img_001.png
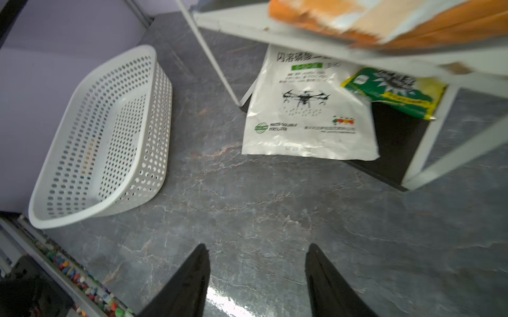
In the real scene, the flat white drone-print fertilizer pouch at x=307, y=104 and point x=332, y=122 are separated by 0.051m, point to point.
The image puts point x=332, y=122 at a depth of 0.263m.
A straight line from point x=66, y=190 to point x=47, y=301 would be 0.179m long.
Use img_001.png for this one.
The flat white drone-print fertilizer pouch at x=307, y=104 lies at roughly 0.292m from the camera.
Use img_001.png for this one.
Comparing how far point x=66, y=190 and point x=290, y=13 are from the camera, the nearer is point x=290, y=13.
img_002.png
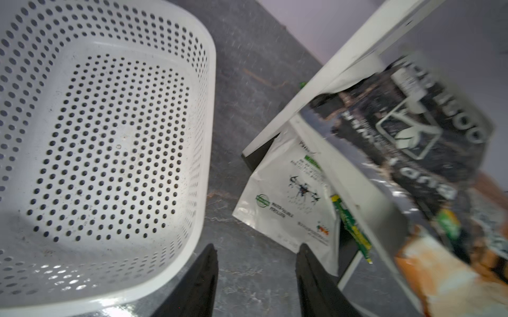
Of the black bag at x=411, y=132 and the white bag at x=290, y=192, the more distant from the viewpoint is the white bag.
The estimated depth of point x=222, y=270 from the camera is 0.277m.
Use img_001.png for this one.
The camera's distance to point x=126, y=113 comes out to 0.468m.
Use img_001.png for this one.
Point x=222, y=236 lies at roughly 0.275m from the camera.
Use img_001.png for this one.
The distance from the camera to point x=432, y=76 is 0.106m.
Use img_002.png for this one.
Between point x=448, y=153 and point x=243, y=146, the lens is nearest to point x=448, y=153.
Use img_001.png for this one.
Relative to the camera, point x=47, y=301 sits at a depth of 0.313m.
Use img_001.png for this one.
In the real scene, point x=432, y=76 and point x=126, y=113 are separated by 0.576m, point to point.
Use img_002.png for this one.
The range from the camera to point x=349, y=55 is 0.113m.
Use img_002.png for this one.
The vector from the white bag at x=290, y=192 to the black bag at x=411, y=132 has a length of 0.186m.
